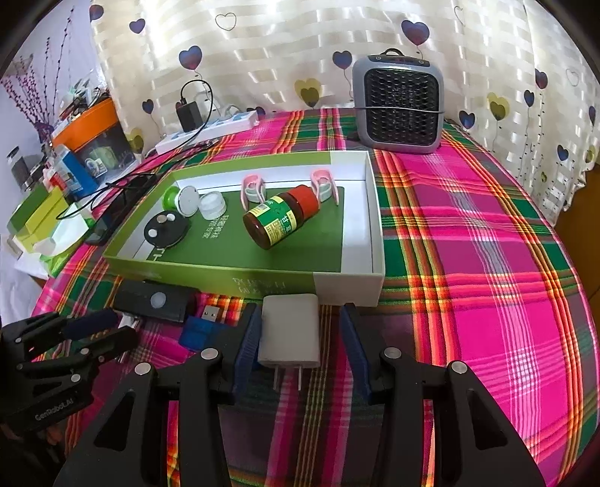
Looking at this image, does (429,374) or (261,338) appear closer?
(429,374)

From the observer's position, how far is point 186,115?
15.90 inches

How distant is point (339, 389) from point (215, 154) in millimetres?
381

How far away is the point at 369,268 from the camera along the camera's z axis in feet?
0.506

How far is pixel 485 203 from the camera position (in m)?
0.183

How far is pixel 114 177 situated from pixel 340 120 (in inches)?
22.71

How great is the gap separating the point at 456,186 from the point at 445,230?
0.086 metres

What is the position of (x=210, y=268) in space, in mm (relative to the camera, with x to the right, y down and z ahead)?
(-53, 10, 131)

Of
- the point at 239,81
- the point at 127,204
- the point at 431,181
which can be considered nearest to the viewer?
the point at 431,181

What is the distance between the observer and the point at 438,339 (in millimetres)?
113

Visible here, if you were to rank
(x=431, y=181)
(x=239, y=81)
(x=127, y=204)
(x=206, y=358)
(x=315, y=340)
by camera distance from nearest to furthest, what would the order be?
(x=206, y=358)
(x=315, y=340)
(x=431, y=181)
(x=127, y=204)
(x=239, y=81)

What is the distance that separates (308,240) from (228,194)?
4.73 inches

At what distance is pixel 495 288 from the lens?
0.405 ft

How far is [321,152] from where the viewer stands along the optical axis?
210 mm

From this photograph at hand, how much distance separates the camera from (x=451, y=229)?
0.166 m

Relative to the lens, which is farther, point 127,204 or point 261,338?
point 127,204

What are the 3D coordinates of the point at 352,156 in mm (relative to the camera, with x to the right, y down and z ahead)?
(52, -92, 208)

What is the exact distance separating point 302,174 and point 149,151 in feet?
1.660

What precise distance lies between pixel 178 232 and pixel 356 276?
17.3cm

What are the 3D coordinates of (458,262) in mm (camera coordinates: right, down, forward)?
(122, 8, 145)

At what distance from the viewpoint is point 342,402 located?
4.02 inches

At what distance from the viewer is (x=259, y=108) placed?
47.2 centimetres

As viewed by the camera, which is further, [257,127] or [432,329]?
[257,127]
